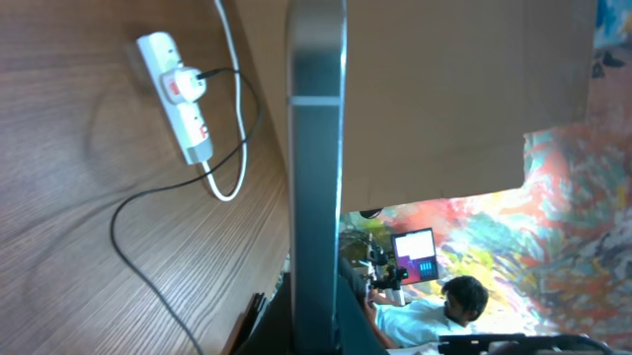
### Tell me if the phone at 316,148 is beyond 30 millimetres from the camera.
Yep

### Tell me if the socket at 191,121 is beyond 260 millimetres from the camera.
Yep

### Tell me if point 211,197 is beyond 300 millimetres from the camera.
Yep

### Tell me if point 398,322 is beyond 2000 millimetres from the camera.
Nope

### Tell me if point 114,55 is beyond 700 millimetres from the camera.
Nope

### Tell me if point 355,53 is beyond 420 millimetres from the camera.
Yep

